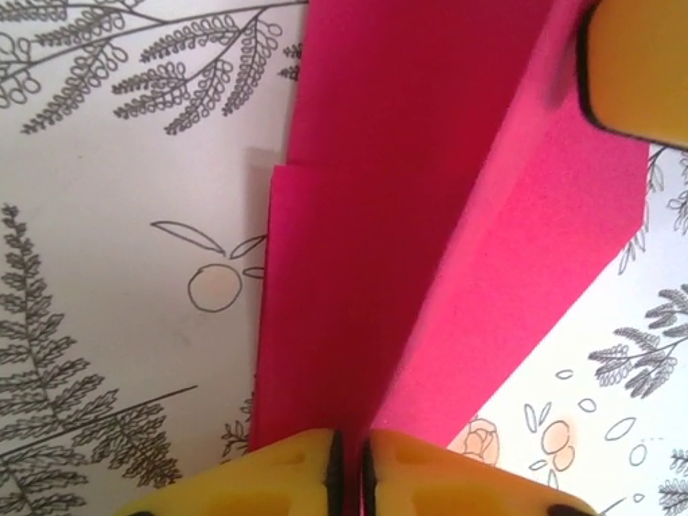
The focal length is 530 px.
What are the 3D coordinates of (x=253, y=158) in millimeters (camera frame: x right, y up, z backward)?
(-15, 16, -86)

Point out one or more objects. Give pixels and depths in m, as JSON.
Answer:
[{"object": "paper", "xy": [426, 205], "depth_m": 0.086}]

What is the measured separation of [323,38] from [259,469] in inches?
2.67

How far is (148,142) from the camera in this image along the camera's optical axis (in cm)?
7.9

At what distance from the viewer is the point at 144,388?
0.265 feet

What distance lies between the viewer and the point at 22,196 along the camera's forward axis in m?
0.072

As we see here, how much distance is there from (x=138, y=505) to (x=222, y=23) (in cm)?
7.1

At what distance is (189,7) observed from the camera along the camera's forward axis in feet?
0.262

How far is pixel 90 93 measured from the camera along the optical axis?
0.245ft

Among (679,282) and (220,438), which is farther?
(679,282)

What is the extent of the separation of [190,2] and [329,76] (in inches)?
0.94

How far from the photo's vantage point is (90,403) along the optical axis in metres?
0.077

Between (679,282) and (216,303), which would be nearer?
(216,303)

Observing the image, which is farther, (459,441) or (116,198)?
(459,441)

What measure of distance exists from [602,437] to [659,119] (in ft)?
0.323

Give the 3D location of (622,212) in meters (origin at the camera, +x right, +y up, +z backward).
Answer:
(0.067, 0.011, -0.125)

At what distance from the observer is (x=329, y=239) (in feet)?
0.287

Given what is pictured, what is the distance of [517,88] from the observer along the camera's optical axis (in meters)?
0.081
